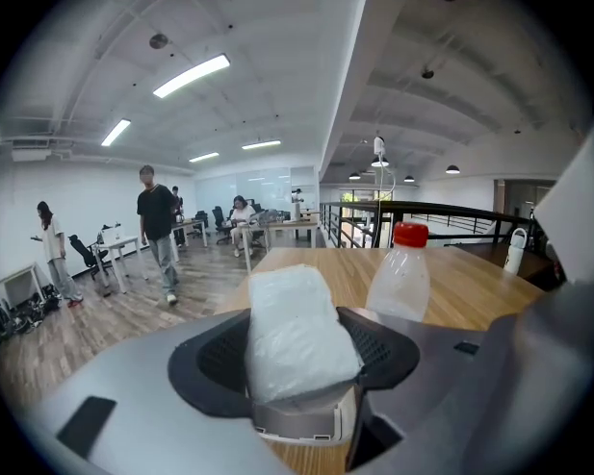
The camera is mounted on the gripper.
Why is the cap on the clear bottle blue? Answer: The cap on the clear bottle is actually red, not blue.
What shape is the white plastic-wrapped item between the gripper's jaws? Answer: It is roughly a rectangular block with soft, rounded edges.
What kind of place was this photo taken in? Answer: It was taken in an open indoor office or workspace with desks and several people.
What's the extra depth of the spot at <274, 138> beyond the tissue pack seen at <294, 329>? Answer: 464cm farther.
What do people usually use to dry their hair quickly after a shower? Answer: A hair dryer
